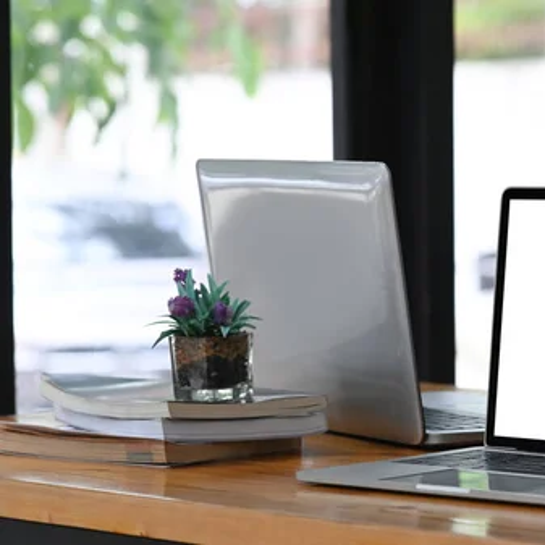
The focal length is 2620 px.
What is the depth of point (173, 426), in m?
2.22
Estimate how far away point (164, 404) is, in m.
2.25
